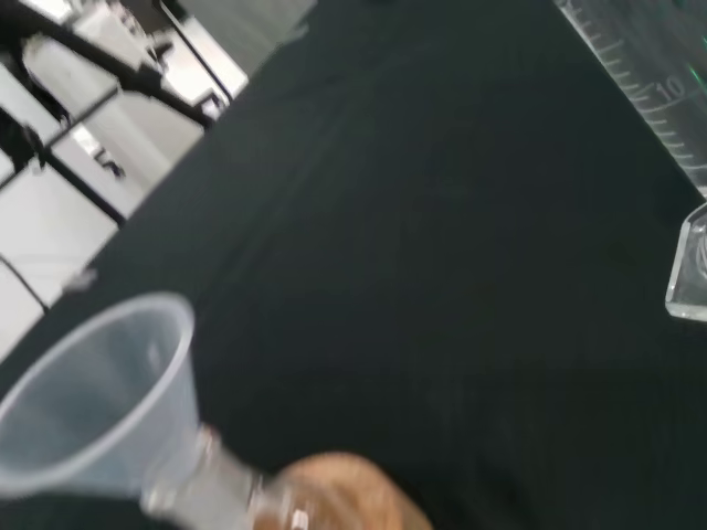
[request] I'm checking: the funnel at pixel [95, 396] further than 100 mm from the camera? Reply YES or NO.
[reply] YES.
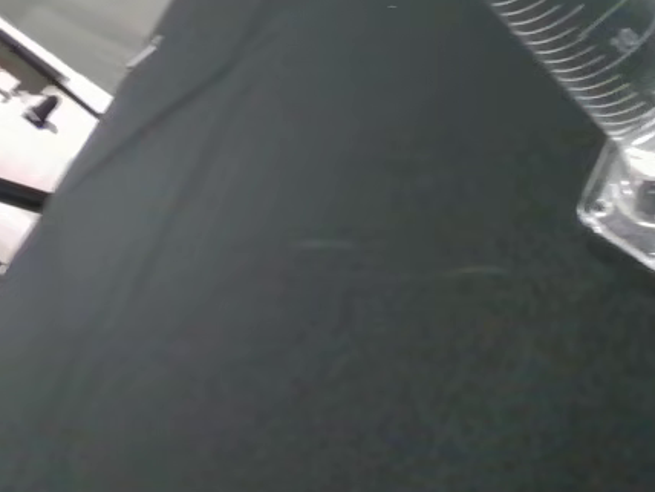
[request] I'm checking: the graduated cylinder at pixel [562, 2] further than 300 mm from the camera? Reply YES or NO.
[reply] NO.
